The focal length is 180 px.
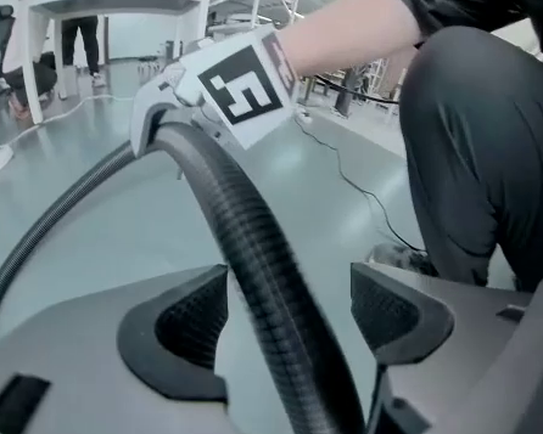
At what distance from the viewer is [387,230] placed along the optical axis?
520 millimetres

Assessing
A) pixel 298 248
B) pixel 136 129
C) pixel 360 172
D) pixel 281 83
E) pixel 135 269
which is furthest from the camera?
pixel 360 172

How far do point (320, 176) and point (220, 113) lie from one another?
57.8cm

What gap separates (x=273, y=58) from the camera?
100 millimetres

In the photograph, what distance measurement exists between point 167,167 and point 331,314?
24.32 inches

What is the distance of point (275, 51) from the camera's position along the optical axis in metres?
0.105

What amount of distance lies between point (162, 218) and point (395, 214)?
718 mm

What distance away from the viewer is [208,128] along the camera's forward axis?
0.577 feet

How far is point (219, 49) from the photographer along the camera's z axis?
0.088 metres

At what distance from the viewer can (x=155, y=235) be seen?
1.302 ft

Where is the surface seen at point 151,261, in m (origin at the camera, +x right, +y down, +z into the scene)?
(-0.245, 0.100, 0.356)

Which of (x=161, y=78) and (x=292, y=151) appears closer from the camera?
(x=161, y=78)

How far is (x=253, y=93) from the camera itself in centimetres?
11.4

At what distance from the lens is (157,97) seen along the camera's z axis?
5.52 inches

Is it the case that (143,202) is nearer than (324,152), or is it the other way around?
(143,202)

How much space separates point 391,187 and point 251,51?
806 millimetres

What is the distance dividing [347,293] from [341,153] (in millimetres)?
695

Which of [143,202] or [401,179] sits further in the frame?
[401,179]

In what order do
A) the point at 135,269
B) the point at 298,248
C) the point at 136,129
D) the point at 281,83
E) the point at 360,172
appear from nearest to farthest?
the point at 281,83, the point at 136,129, the point at 135,269, the point at 298,248, the point at 360,172

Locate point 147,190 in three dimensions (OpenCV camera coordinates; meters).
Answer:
(-0.355, -0.063, 0.480)

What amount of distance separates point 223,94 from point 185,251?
35.0 centimetres

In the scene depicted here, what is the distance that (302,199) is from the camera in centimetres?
56.1

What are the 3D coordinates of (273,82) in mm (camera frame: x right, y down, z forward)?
(-1, -93, 105)
